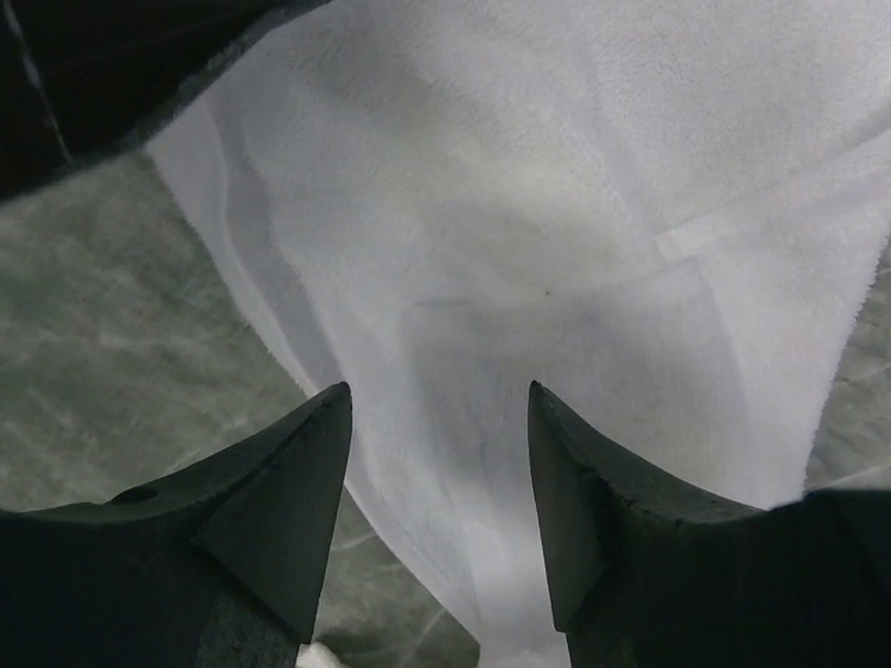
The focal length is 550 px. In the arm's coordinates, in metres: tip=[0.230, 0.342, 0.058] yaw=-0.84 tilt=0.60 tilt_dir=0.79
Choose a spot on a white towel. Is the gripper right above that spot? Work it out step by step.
White towel: pixel (453, 202)
Going straight down, the gripper lands at: (447, 351)
Gap right in the image ≈ 0.003 m
Gap up in the image ≈ 0.051 m
Image right, in the arm's axes = (cos(yaw), sin(yaw)) = (cos(-0.84), sin(-0.84)) = (0.667, -0.745)
Image up, in the arm's axes = (-sin(yaw), cos(yaw)) = (0.745, 0.667)
Move = gap right × image right + gap up × image up = 0.003 × (0.667, -0.745) + 0.051 × (0.745, 0.667) = (0.040, 0.032) m
New position = tip + move = (0.230, 0.342) + (0.040, 0.032) = (0.270, 0.374) m
Length of the move = √(0.040² + 0.032²) = 0.051 m
Lined up (within 0.02 m)? 0.051 ≥ 0.02, so no
